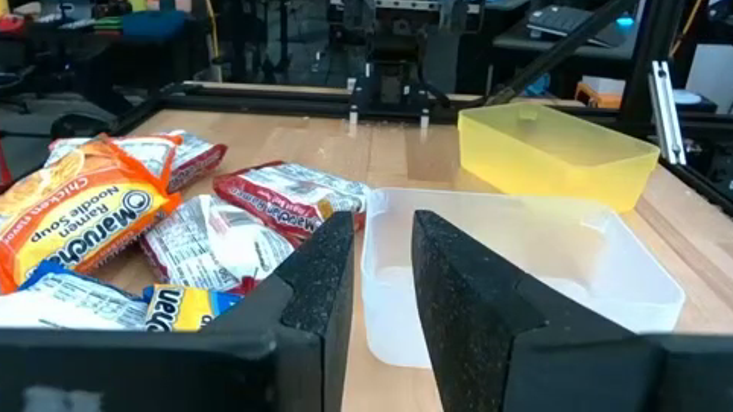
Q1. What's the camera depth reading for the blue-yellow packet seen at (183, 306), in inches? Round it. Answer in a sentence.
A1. It's 10 in away.

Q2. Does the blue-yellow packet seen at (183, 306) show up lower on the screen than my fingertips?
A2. Yes.

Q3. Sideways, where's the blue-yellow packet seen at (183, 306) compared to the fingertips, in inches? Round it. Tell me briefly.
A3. Close to 4 in to the left.

